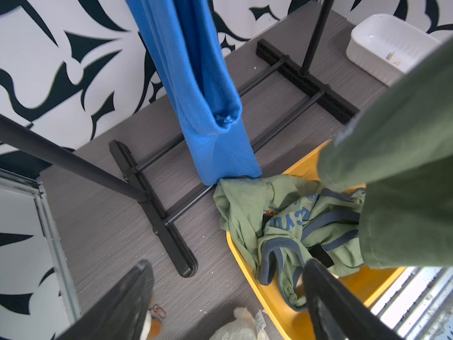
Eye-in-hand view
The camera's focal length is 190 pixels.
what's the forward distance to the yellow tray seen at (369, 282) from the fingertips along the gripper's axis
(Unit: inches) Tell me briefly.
Approx. 6.2 inches.
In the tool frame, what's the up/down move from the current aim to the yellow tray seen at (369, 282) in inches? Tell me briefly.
Roughly 9.9 inches down.
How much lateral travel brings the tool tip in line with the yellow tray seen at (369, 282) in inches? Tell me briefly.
Maybe 10.5 inches to the right.
